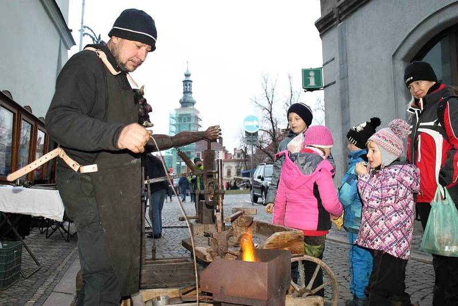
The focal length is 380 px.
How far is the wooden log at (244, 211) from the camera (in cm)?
382.8
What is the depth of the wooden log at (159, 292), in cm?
300.6
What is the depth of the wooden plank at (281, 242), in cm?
306.2
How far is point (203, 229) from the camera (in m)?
4.059
